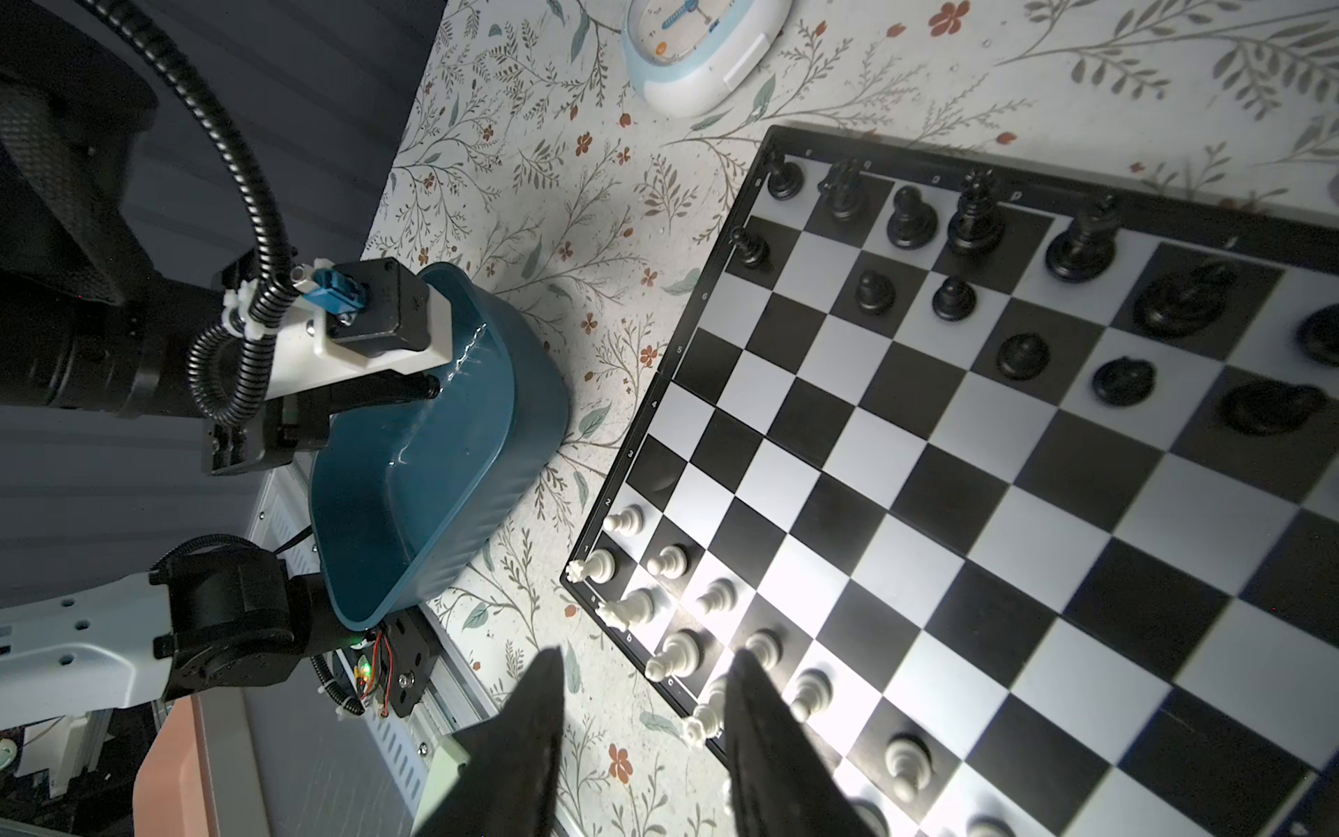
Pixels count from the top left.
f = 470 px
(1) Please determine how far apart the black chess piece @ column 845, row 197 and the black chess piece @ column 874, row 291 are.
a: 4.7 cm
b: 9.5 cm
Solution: a
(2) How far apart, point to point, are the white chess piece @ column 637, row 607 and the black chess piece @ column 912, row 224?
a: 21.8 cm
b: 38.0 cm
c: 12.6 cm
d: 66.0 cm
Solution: a
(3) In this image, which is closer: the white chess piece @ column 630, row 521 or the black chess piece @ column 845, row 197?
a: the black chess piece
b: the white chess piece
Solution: a
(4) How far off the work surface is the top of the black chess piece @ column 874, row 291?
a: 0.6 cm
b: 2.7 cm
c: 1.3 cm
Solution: b
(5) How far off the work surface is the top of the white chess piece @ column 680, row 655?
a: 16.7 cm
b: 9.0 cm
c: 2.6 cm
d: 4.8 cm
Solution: d
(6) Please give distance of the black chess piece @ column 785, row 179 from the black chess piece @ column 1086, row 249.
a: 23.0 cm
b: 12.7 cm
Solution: b
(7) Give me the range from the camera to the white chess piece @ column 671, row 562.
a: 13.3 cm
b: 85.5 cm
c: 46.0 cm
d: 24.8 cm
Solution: d
